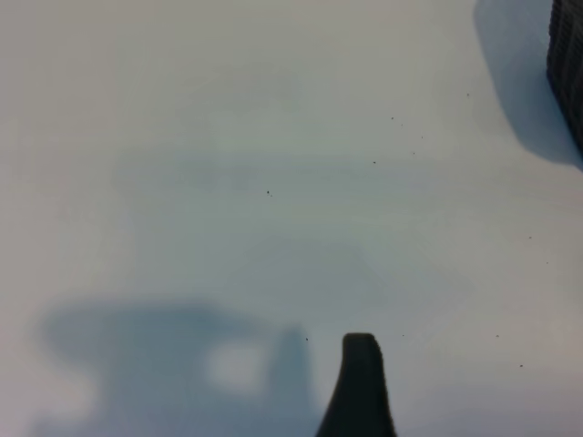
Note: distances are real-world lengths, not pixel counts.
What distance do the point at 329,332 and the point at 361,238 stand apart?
69 mm

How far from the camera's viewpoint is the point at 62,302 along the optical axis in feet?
0.972

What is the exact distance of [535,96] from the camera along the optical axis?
0.391m

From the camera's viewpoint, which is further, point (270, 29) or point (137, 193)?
point (270, 29)

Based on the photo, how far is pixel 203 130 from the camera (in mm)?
366

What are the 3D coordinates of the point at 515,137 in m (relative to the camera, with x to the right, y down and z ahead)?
(0.170, -0.054, 0.370)

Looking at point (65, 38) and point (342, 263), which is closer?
point (342, 263)

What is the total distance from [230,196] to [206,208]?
1.9 centimetres

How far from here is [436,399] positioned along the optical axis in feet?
0.904

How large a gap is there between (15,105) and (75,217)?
0.120 metres

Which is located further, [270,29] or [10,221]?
[270,29]

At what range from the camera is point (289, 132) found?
367 mm

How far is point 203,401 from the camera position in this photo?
271mm

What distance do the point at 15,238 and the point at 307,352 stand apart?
0.208 meters

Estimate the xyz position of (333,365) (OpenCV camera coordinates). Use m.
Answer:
(0.022, 0.095, 0.282)

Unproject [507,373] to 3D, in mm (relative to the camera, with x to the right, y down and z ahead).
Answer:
(126, 100, 284)

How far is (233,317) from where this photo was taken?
295 mm

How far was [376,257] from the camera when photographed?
31.8cm

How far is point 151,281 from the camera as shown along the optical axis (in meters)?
0.305

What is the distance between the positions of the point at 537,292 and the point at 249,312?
18.8cm

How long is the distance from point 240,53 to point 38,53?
16.9 cm
